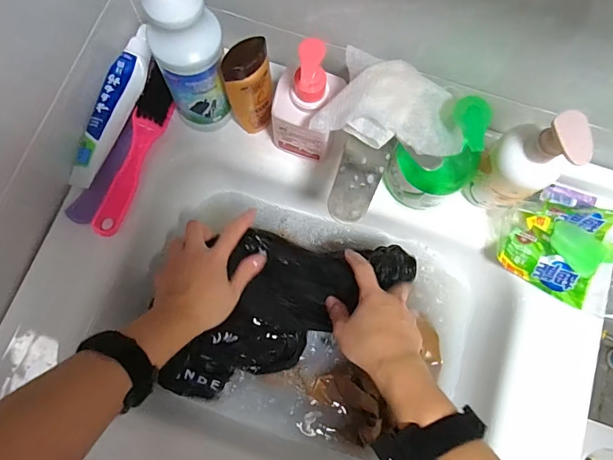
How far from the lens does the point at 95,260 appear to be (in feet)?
1.54

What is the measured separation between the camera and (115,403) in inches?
11.89

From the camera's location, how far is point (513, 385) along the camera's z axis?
0.45 m

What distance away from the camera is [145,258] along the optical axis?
50.0cm

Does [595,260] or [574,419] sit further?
[595,260]

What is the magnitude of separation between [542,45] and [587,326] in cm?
30.6

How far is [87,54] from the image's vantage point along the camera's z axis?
0.44m

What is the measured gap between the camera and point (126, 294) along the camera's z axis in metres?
0.49

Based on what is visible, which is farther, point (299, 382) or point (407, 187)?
point (299, 382)

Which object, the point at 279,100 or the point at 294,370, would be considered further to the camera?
the point at 294,370

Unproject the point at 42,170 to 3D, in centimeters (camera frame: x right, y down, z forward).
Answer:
(-26.9, -6.0, 43.1)

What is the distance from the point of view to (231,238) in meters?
0.45

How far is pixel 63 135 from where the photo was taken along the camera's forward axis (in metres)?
0.45

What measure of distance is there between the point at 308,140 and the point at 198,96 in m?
0.12

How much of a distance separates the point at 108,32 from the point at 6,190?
0.20 metres

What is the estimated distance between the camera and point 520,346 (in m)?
0.46

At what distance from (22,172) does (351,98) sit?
0.32 meters

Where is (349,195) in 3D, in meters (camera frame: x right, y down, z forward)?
(0.039, -0.030, 0.378)

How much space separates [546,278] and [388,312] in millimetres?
215

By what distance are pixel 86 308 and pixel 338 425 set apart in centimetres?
31.0

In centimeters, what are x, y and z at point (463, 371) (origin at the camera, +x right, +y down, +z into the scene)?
(18.5, 16.7, 49.5)
